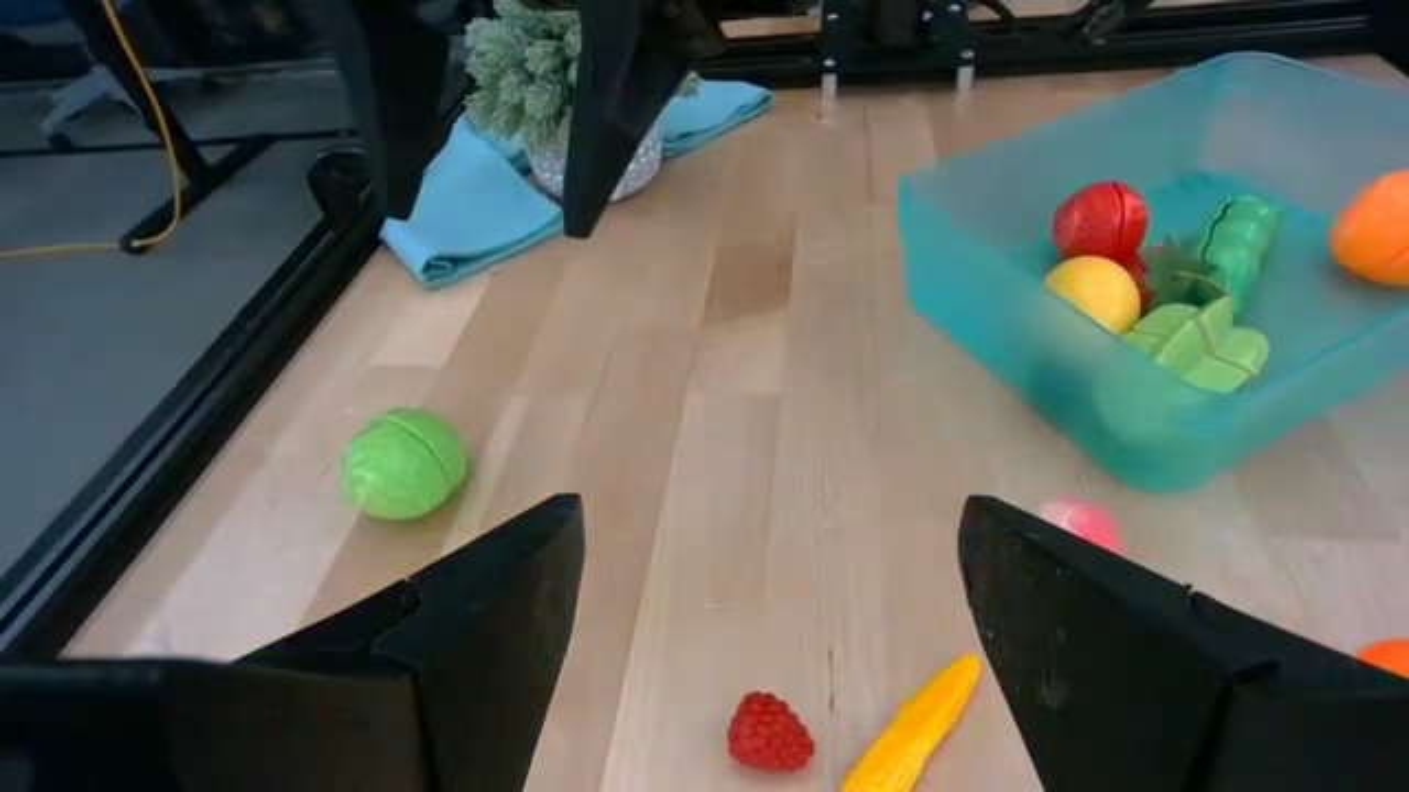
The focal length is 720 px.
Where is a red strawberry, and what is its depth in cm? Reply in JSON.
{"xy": [771, 740], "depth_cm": 22.1}
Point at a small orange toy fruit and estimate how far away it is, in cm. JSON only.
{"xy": [1372, 223], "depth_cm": 33.2}
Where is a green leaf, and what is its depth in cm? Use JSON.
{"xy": [1216, 353], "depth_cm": 28.8}
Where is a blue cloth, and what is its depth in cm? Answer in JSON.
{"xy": [481, 218], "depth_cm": 47.3}
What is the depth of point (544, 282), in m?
0.438
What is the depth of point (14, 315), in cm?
204.1
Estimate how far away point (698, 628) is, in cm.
26.5
